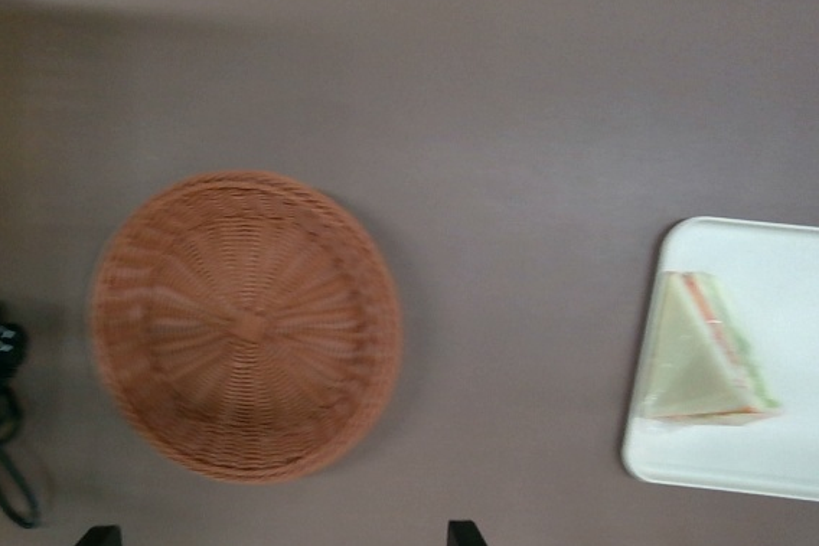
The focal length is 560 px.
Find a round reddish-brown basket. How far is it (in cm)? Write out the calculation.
Location: (247, 324)
Endpoints: (247, 172), (247, 481)
Span in the image = 481 - 172 = 309 px
True span ~ 29.2 cm
Distance = focal length * true span / span in the image = 560 * 29.2 / 309 = 52.9 cm
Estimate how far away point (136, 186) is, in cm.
55.6
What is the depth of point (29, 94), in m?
0.547
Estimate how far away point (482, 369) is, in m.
0.565
